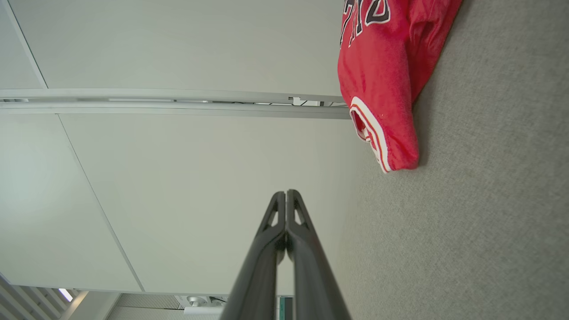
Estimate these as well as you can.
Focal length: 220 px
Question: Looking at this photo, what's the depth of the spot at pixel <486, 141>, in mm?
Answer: Approximately 145 mm

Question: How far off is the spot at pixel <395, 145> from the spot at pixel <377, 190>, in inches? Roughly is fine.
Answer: Approximately 4 in

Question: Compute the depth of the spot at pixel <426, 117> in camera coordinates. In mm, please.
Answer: Approximately 206 mm

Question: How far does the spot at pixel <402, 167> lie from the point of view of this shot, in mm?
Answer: Approximately 212 mm

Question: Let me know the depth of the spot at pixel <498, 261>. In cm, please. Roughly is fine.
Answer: Approximately 13 cm

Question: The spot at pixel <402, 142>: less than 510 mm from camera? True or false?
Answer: True

